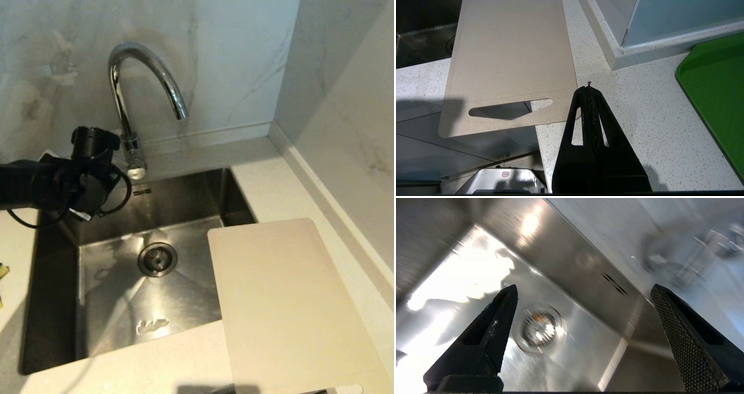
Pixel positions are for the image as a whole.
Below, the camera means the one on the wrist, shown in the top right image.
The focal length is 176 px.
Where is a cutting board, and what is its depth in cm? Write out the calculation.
Pixel: (510, 57)
Edge pixels: (449, 68), (573, 68)
Apparent size = 573 - 449 = 124 px
True size ≈ 25.3 cm
Depth = focal length × true size / apparent size = 176 × 25.3 / 124 = 35.9 cm
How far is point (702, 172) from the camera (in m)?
0.26
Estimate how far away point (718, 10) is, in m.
0.29
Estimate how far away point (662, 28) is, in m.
0.30
